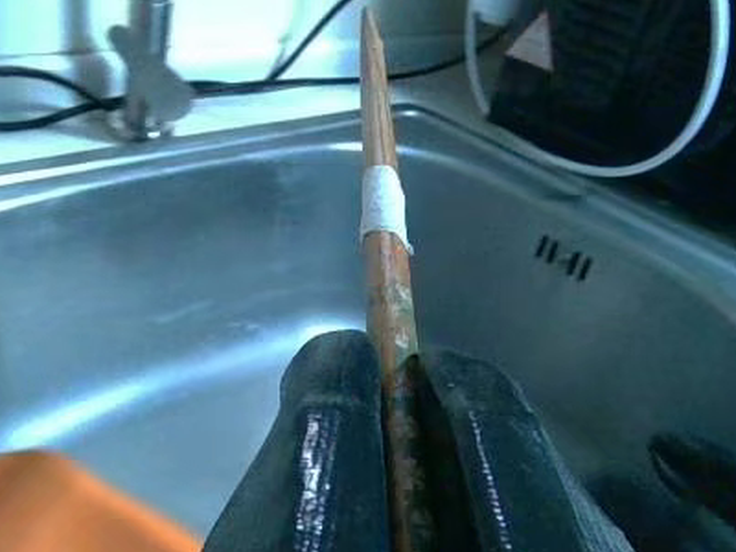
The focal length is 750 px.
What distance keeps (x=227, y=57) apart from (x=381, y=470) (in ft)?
1.929

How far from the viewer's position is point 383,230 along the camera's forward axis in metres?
0.126

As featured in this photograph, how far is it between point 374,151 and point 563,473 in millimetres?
94

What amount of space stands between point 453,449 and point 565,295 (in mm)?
536

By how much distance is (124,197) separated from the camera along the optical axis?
475mm

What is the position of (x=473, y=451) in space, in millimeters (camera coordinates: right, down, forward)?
(9, 16, 67)

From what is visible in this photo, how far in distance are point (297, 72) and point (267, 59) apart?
0.034 meters

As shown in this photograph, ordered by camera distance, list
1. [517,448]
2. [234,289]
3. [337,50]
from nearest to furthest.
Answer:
[517,448], [234,289], [337,50]

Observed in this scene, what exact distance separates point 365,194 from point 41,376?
40.8cm

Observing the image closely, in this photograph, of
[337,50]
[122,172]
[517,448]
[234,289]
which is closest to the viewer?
[517,448]

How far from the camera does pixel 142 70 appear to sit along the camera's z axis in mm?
454

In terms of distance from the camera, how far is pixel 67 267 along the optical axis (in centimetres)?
45.9

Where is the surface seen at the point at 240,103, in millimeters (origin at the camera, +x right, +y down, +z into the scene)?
(-103, -138, 606)

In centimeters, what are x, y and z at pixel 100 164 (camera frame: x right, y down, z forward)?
(-16.9, -7.0, 46.8)

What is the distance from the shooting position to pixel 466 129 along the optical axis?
66.6 centimetres

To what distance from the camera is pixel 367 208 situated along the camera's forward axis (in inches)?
5.26

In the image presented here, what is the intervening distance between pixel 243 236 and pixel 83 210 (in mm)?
139

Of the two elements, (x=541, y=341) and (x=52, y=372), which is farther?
(x=541, y=341)

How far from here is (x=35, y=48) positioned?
500mm

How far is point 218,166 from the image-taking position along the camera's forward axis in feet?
1.718

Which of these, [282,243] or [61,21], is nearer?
[61,21]

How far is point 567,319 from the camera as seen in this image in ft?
1.932

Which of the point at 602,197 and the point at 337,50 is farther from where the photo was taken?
the point at 337,50
